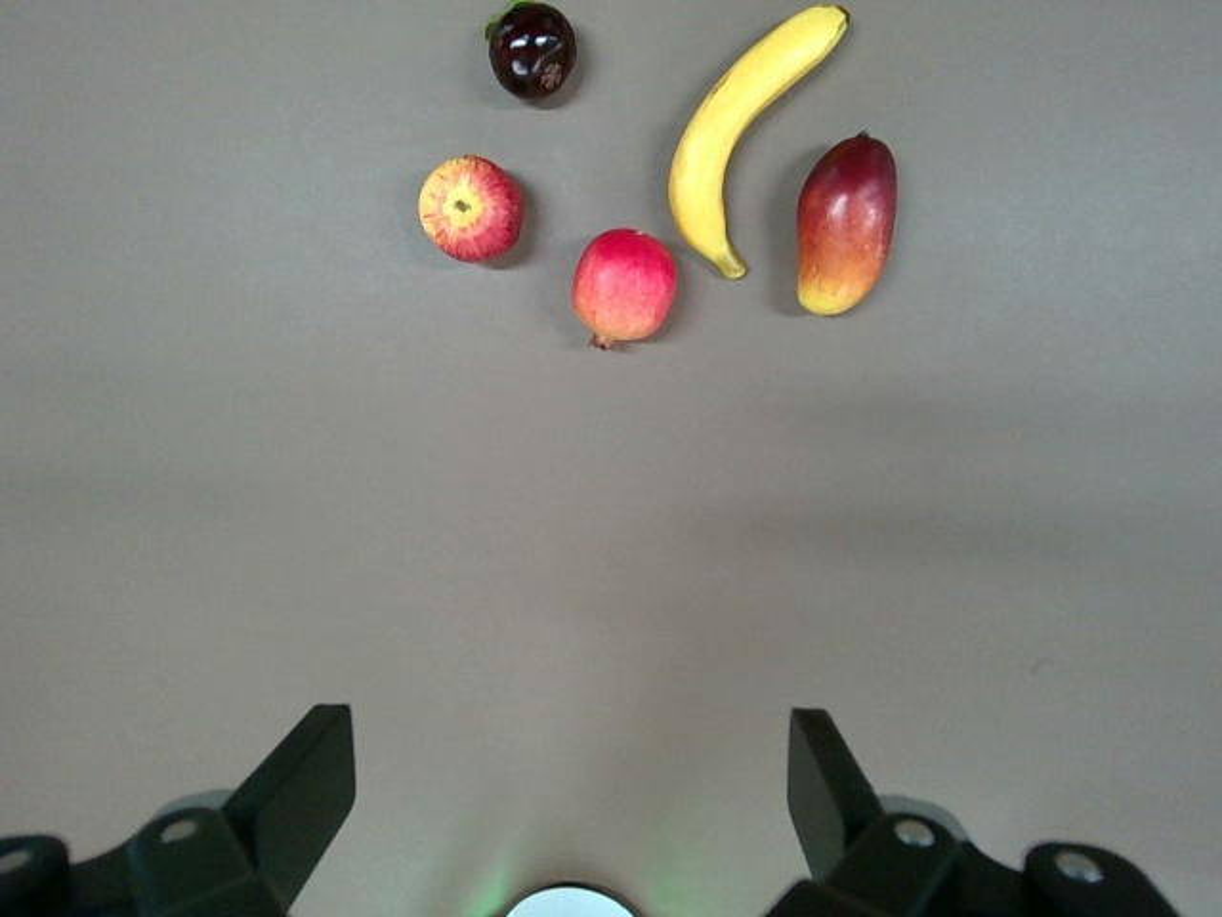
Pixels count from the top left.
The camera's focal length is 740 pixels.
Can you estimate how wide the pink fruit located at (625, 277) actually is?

7.4 cm or so.

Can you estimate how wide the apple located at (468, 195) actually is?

7.1 cm or so.

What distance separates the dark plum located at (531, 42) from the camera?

About 49.7 cm from the camera.

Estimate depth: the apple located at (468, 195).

Roughly 50.9 cm.

